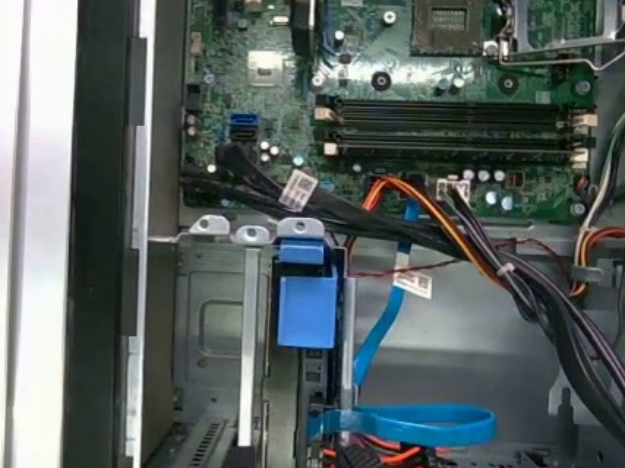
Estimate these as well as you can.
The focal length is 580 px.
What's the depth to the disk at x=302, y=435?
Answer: about 8.6 in
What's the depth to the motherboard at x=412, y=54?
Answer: about 14.2 in
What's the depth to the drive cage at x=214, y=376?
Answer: about 14.6 in
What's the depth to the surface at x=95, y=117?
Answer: about 7.9 in
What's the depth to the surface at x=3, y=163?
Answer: about 15.0 in
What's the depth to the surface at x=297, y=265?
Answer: about 8.7 in
